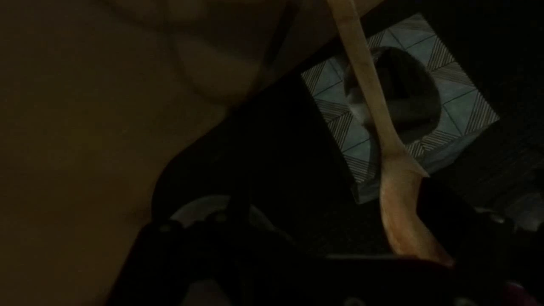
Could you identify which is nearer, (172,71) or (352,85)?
(352,85)

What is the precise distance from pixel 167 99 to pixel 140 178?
0.131 metres

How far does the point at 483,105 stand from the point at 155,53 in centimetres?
27.9

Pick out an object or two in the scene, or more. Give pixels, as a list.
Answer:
- spoon (398,187)

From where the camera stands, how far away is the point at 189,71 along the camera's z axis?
0.336 meters

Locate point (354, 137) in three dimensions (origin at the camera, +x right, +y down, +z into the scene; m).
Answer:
(0.065, -0.014, 0.251)

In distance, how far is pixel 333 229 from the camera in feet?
1.164

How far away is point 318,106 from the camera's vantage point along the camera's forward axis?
10.45 inches

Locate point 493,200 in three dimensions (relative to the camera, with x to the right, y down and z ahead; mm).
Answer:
(227, 48, 323)

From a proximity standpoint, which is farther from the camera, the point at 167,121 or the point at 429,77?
the point at 167,121

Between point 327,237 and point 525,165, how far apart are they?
218 mm

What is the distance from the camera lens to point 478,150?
13.36 inches

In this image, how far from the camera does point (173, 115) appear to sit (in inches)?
14.76

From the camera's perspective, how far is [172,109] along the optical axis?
1.201 ft

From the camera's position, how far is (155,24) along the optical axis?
0.887 ft

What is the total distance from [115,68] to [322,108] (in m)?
0.187

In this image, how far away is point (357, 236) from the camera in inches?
13.62

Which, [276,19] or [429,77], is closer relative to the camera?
[429,77]
